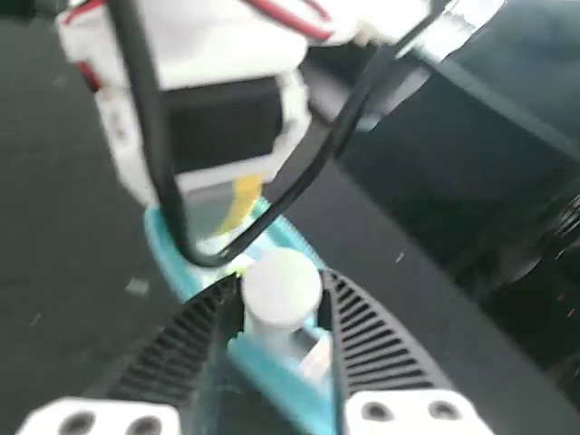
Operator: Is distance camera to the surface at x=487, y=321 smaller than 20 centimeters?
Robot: No.
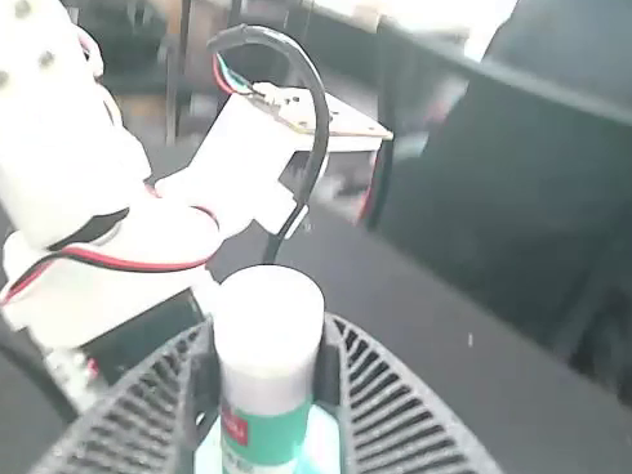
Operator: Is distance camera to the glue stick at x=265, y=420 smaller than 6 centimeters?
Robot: No.
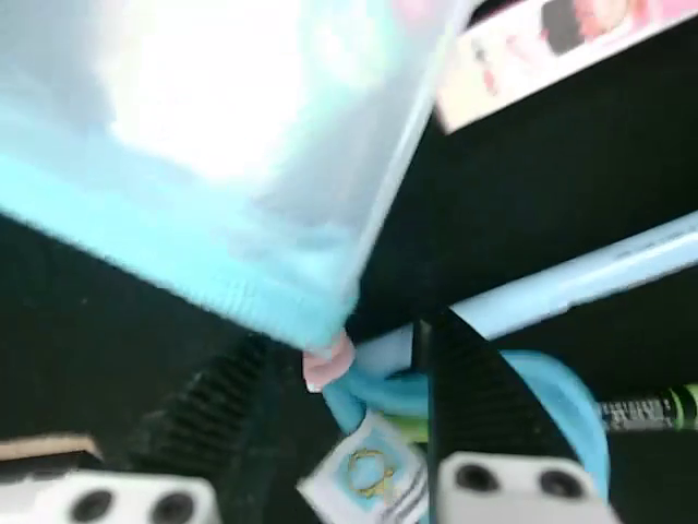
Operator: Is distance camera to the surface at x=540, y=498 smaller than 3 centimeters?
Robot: No.
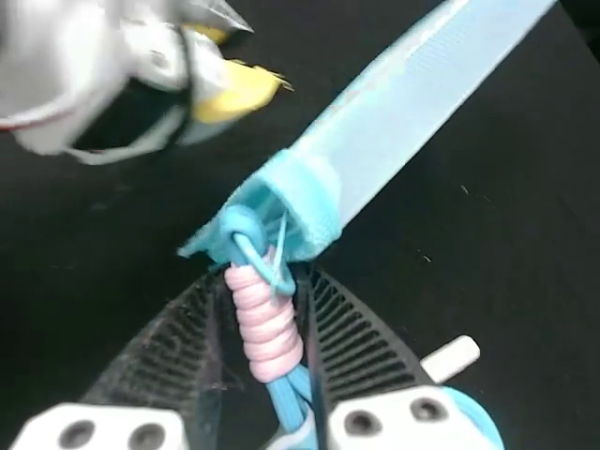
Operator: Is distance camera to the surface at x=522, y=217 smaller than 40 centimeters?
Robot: Yes.
